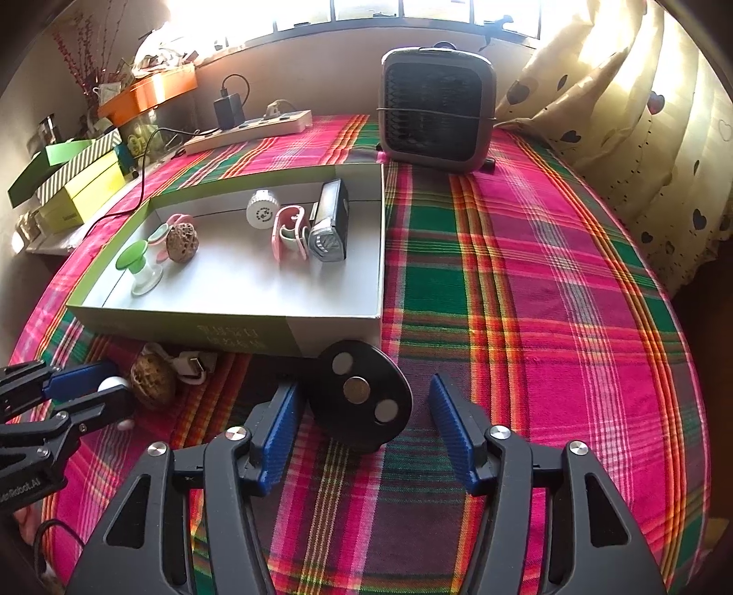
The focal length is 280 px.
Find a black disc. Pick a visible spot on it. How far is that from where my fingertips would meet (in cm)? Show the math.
Where the fingertips would meet: at (366, 385), depth ≈ 12.9 cm
Black disc: at (360, 395), depth ≈ 10.4 cm
Forward = object depth - fingertip depth = 10.4 - 12.9 = -2.5 cm
Right of the fingertips ≈ -0.3 cm
Down from the fingertips ≈ -0.3 cm
Straight-line distance = √(forward² + right² + down²) = √((-2.5)² + (-0.3)² + (-0.3)²) = 2.5 cm
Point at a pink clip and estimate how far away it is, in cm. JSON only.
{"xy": [291, 228], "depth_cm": 18.9}
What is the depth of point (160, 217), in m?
0.232
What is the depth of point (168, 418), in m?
0.116
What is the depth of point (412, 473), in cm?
10.2
